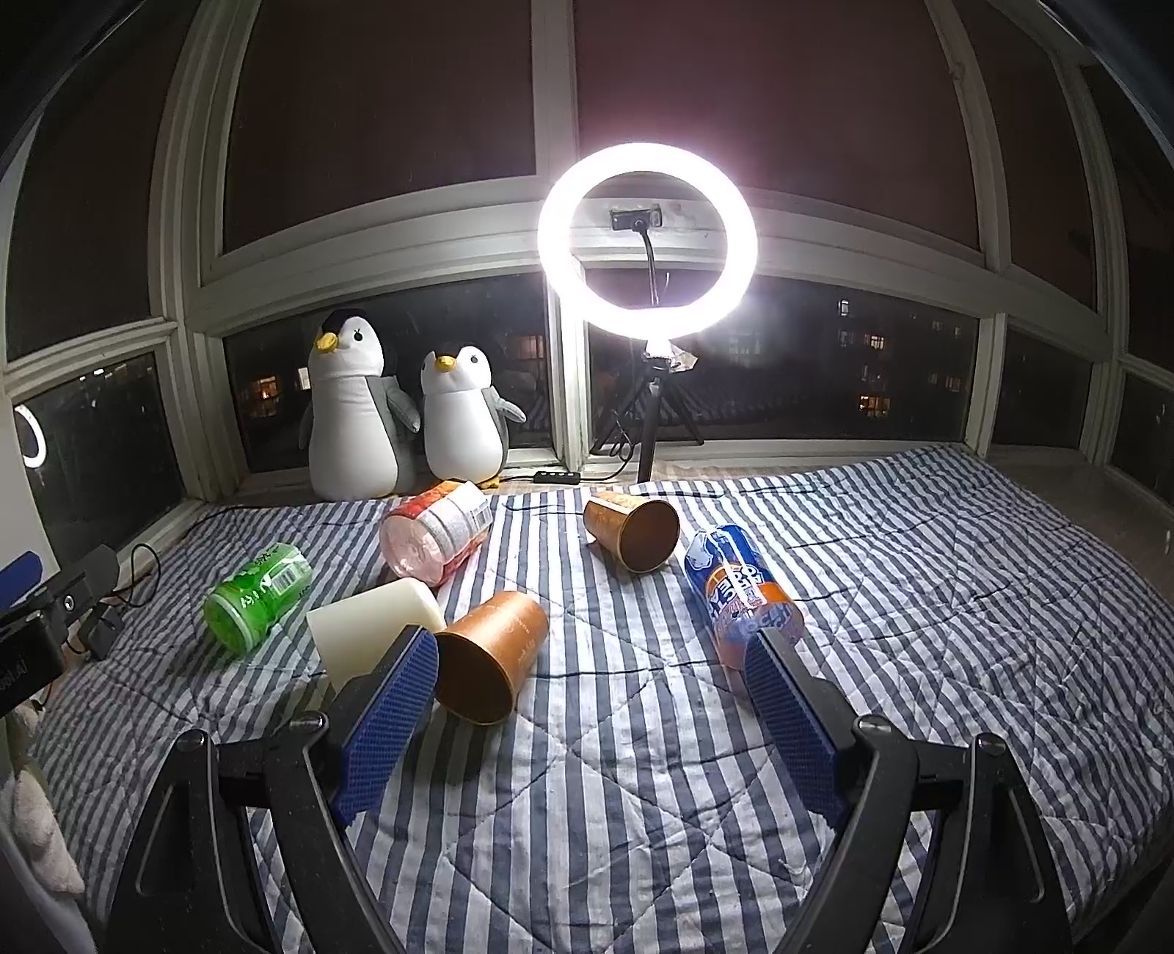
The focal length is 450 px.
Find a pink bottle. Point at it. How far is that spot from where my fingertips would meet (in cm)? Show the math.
Where the fingertips would meet: at (593, 633), depth ≈ 12.9 cm
Pink bottle: at (437, 538), depth ≈ 39.6 cm
Ahead = object depth − fingertip depth = 39.6 − 12.9 = 26.7 cm
Right of the fingertips ≈ -13.9 cm
Down from the fingertips ≈ -1.0 cm
Distance = √(ahead² + right² + down²) = √(26.7² + (-13.9)² + (-1.0)²) = 30.1 cm
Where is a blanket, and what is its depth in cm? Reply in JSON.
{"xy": [588, 793], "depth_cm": 23.1}
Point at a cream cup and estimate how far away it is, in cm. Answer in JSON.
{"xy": [371, 632], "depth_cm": 28.3}
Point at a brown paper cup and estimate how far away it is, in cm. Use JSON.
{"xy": [494, 655], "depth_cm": 25.8}
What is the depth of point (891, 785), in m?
0.053
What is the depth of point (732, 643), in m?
0.295
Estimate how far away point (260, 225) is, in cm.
51.3
